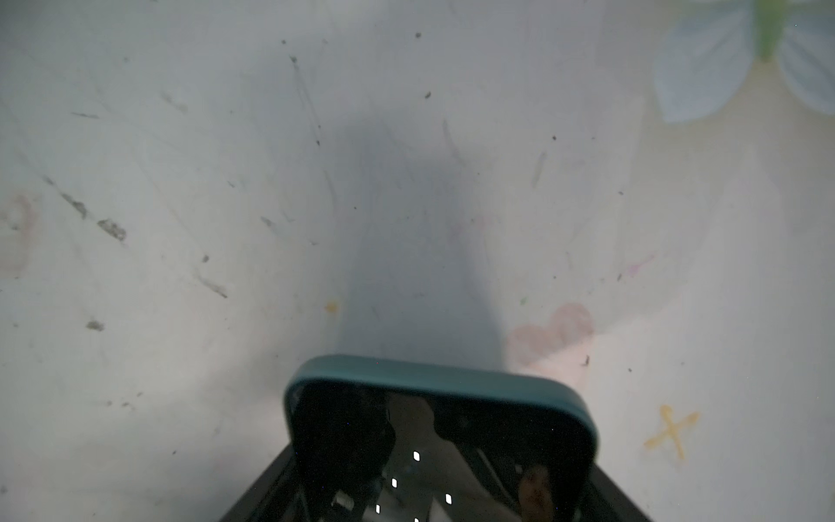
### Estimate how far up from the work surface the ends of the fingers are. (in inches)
0.8 inches

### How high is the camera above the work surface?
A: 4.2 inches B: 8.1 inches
A: 4.2 inches

